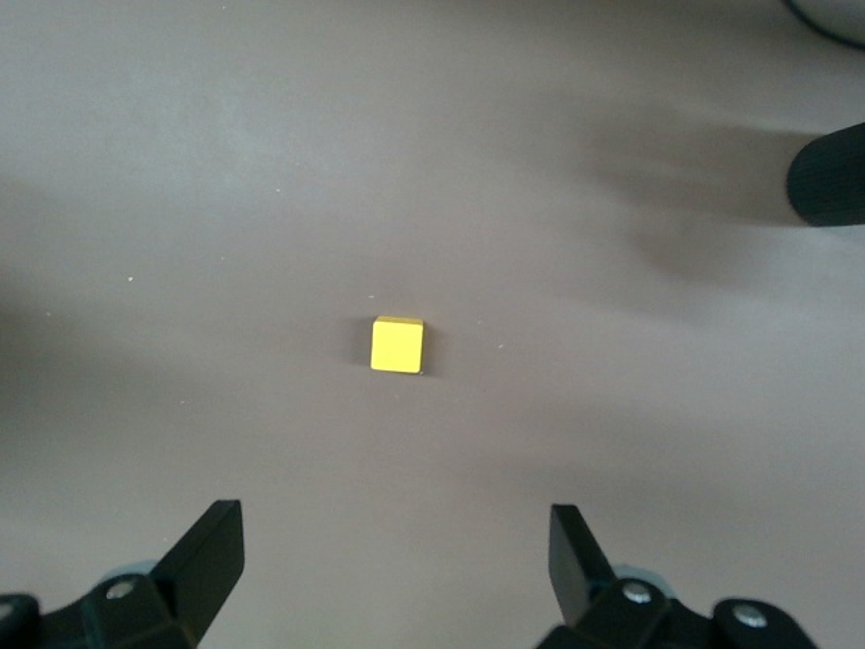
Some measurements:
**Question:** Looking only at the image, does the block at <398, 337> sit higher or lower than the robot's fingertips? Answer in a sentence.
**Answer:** In the image, the block at <398, 337> appears higher than the robot's fingertips.

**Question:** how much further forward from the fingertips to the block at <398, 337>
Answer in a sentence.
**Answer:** The axial distance from the jaws to the block at <398, 337> is 36.4cm.

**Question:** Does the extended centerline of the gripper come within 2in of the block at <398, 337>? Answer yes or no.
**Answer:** yes

